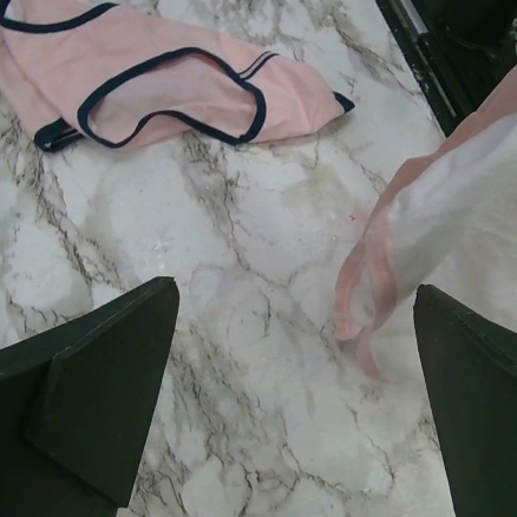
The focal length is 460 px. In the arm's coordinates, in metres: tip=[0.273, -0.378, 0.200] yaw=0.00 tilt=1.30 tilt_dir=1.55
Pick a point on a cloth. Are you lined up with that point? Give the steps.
Cloth: pixel (471, 218)
Where the gripper would land if lowered vertically: (284, 377)
Offset right in the picture ~ 0.049 m
Offset up in the picture ~ 0.013 m
Picture right, in the arm's axes = (cos(yaw), sin(yaw)) = (cos(0.00), sin(0.00)) = (1.000, 0.000)
Picture up, in the arm's axes = (-sin(yaw), cos(yaw)) = (0.000, 1.000)
Move = offset right * picture right + offset up * picture up = 0.049 * (1.000, 0.000) + 0.013 * (0.000, 1.000) = (0.049, 0.013) m
New position = tip + move = (0.273, -0.378) + (0.049, 0.013) = (0.322, -0.365) m
Distance to move = sqrt(0.049**2 + 0.013**2) = 0.051 m
Lined up (within 0.02 m)? 0.051 >= 0.02, so no
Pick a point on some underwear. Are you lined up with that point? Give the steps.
Underwear: pixel (115, 74)
Where the gripper would land if lowered vertically: (284, 377)
Offset right in the picture ~ -0.141 m
Offset up in the picture ~ 0.230 m
Picture right, in the arm's axes = (cos(yaw), sin(yaw)) = (cos(0.00), sin(0.00)) = (1.000, 0.000)
Picture up, in the arm's axes = (-sin(yaw), cos(yaw)) = (0.000, 1.000)
Move = offset right * picture right + offset up * picture up = -0.141 * (1.000, 0.000) + 0.230 * (0.000, 1.000) = (-0.141, 0.230) m
New position = tip + move = (0.273, -0.378) + (-0.141, 0.230) = (0.132, -0.148) m
Distance to move = sqrt((-0.141)**2 + 0.230**2) = 0.270 m
Lined up (within 0.02 m)? 0.270 >= 0.02, so no
